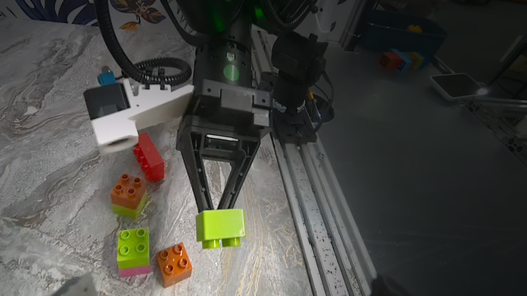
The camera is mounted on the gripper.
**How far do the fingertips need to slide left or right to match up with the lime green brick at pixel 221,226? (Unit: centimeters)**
0.9 centimetres left

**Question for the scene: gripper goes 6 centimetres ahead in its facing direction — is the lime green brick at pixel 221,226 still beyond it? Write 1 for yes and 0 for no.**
1

